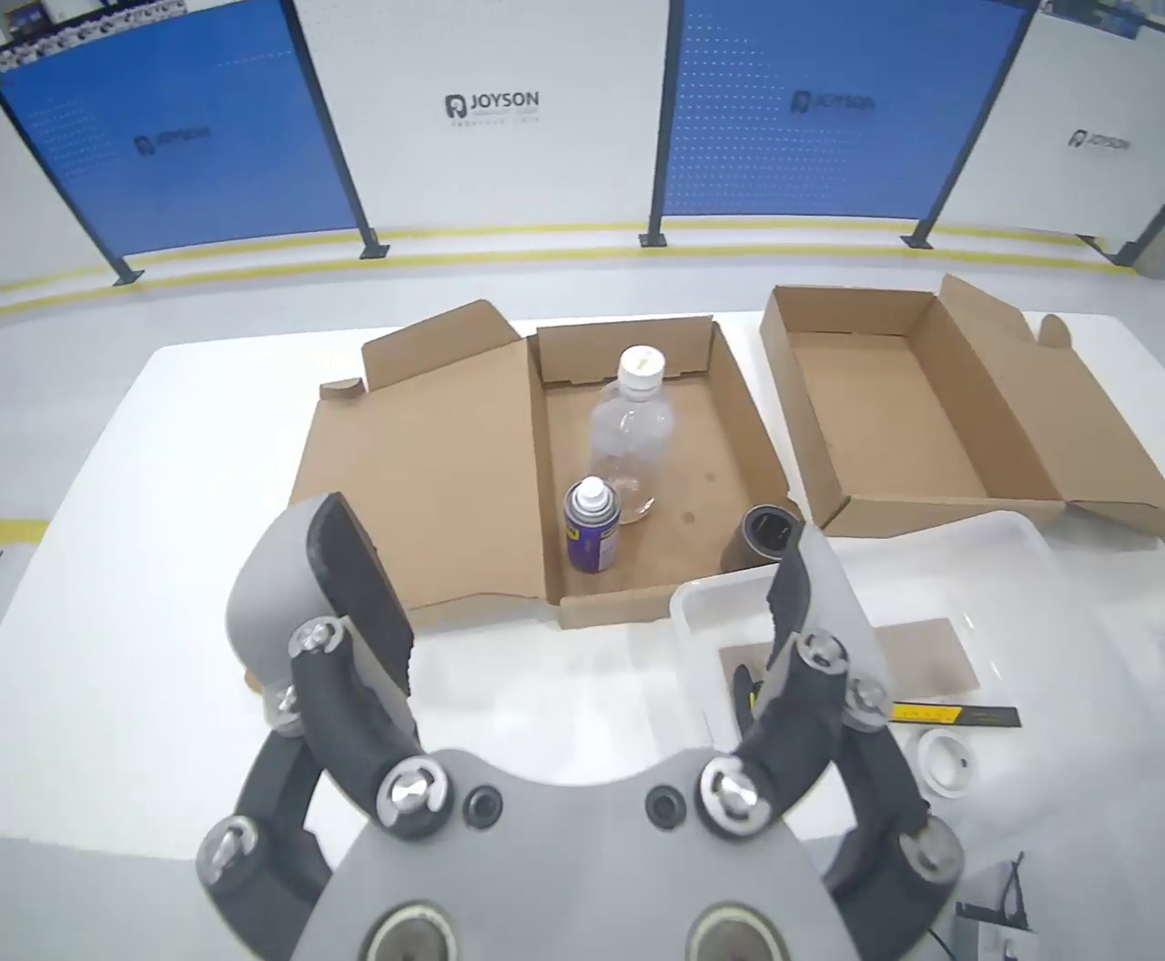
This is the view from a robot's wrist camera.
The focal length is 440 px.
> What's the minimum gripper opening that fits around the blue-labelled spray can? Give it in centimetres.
~4.1 cm
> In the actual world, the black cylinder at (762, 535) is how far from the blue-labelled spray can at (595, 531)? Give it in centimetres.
~13.7 cm
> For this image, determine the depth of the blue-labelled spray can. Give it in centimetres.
~33.8 cm
